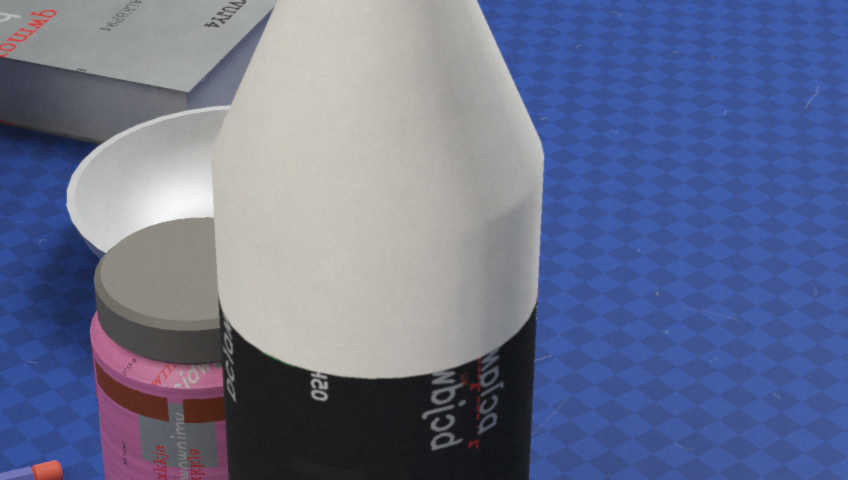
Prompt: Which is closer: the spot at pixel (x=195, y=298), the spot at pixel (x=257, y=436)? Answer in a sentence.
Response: Of the spot at pixel (x=195, y=298) and the spot at pixel (x=257, y=436), nearest the camera position is the spot at pixel (x=257, y=436).

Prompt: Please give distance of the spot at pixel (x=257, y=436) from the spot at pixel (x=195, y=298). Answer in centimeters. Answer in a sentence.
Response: The spot at pixel (x=257, y=436) and the spot at pixel (x=195, y=298) are 10.0 cm apart.

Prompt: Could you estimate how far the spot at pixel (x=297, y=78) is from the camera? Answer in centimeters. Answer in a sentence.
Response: The estimated depth of the spot at pixel (x=297, y=78) from the camera is 42.0 cm.

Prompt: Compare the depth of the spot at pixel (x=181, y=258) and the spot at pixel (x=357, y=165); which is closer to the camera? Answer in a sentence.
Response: From the camera's viewpoint, the closer of the spot at pixel (x=181, y=258) and the spot at pixel (x=357, y=165) is the spot at pixel (x=357, y=165).

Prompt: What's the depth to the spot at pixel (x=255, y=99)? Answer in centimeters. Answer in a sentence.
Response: Judging by eye, the spot at pixel (x=255, y=99) is 43.0 cm from the camera.

